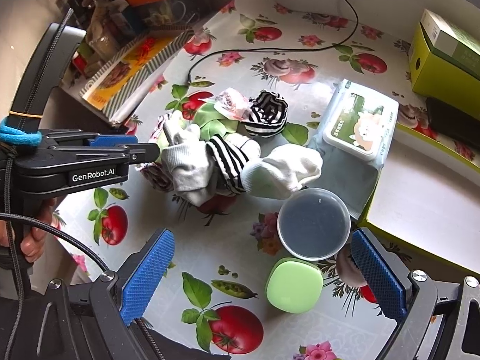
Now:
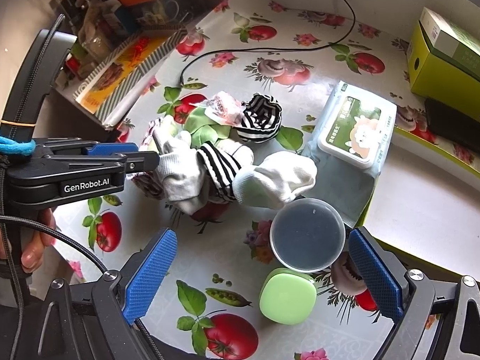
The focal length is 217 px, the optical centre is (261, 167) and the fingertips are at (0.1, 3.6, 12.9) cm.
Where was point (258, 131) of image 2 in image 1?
[265, 126]
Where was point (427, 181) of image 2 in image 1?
[429, 177]
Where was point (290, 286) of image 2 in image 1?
[297, 274]
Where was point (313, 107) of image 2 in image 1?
[318, 105]
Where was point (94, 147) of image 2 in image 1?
[96, 139]
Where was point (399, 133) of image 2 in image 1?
[401, 129]
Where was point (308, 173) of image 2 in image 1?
[314, 164]
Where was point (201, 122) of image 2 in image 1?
[210, 117]
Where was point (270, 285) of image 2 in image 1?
[277, 273]
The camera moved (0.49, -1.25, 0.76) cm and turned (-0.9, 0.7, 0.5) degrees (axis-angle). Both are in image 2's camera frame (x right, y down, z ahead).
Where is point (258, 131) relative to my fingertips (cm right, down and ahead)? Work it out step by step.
Match in image 1: (265, 126)
Lens distortion: small
Corrected for the turn = (265, 126) rotated by (0.9, -0.7, -0.5) degrees = (262, 122)
Shift in y = 122 − 131 = -9 px, too small to triangulate
Depth by eye ≈ 26.2 cm
Right of the camera = (x − centre x) × depth / focal length = (258 − 261) × 26.2 / 217 = -0.4 cm
Down from the camera = (y − centre y) × depth / focal length = (131 − 167) × 26.2 / 217 = -4.3 cm
From the fingertips = (right, down, depth) − fingertips = (-0.4, -4.3, 26.2) − (0.1, 3.6, 12.9) = (-0.5, -7.9, 13.3) cm
Is that point where the fingertips would close? no
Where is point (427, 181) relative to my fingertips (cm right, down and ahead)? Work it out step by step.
Match in image 1: (429, 177)
Lens distortion: too large to triangulate
Depth by eye ≈ 24.2 cm
Right of the camera ≈ 23.6 cm
Down from the camera ≈ 2.1 cm
From the fingertips = (right, down, depth) − fingertips = (23.6, 2.1, 24.2) − (0.1, 3.6, 12.9) = (23.5, -1.5, 11.3) cm
Is that point where the fingertips would close? no
